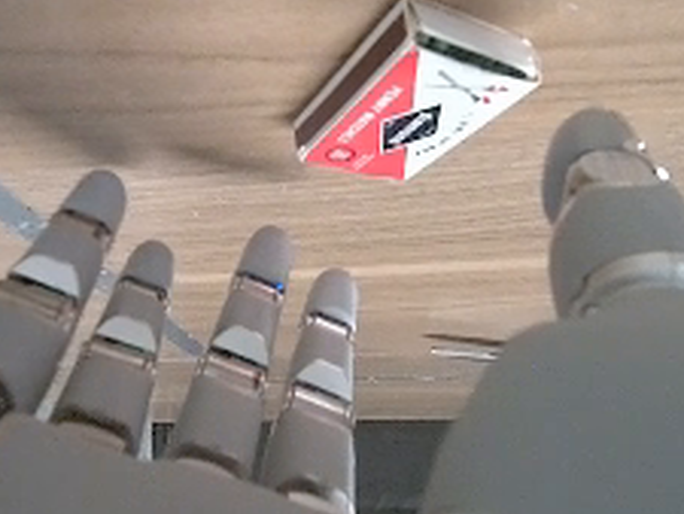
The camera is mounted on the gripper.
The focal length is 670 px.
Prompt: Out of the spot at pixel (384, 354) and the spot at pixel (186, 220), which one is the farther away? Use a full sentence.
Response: When the spot at pixel (384, 354) and the spot at pixel (186, 220) are compared by camera distance, the farther is the spot at pixel (384, 354).

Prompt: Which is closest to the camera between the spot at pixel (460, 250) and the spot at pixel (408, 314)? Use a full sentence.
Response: Looking at the spot at pixel (460, 250) and the spot at pixel (408, 314), what sits nearer the lens is the spot at pixel (460, 250).

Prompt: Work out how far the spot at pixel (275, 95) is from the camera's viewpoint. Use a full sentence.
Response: In camera coordinates, the spot at pixel (275, 95) has a depth of 18.1 centimeters.

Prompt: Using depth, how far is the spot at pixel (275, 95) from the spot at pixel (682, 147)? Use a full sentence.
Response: The segment joining the spot at pixel (275, 95) and the spot at pixel (682, 147) has a length of 12.4 centimeters.

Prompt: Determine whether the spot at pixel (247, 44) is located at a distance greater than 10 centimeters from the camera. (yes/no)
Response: Yes.

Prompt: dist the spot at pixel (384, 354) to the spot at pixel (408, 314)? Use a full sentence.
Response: The segment joining the spot at pixel (384, 354) and the spot at pixel (408, 314) has a length of 10.0 centimeters.

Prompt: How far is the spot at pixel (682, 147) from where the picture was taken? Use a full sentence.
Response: The estimated depth of the spot at pixel (682, 147) from the camera is 21.3 centimeters.

